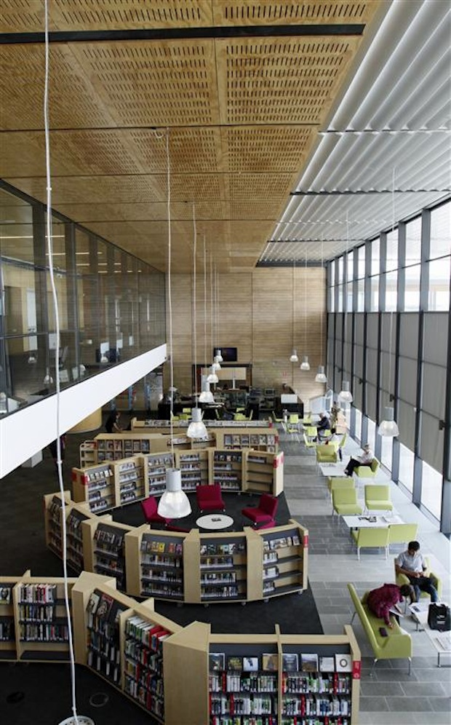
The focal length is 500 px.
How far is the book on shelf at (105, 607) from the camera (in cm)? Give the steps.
Endpoints: (107, 594), (102, 618)
True size: about 29.7 cm
Apparent size = sqrt((107 - 102)^2 + (618 - 594)^2) = 25 px
Depth = focal length * true size / apparent size = 500 * 29.7 / 25 = 594.0 cm
